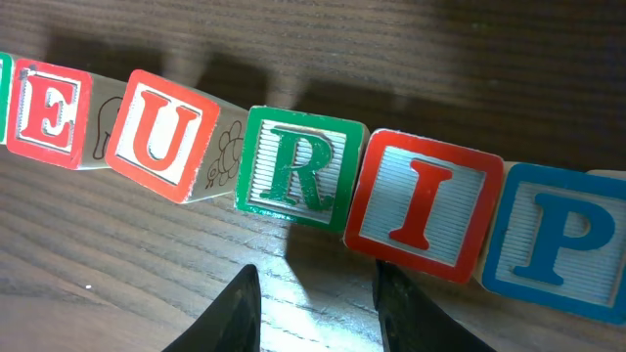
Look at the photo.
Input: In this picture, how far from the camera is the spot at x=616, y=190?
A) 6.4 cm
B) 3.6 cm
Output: A) 6.4 cm
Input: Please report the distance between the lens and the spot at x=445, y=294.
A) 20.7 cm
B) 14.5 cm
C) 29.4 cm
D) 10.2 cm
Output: D) 10.2 cm
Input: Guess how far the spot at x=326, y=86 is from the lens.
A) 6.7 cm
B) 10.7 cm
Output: B) 10.7 cm
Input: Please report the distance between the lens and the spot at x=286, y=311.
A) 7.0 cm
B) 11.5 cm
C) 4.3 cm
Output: B) 11.5 cm
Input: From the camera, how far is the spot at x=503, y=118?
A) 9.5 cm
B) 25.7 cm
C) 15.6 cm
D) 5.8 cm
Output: A) 9.5 cm
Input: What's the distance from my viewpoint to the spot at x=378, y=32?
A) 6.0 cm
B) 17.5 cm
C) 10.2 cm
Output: C) 10.2 cm
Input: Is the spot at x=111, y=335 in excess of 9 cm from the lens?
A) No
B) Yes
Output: B) Yes
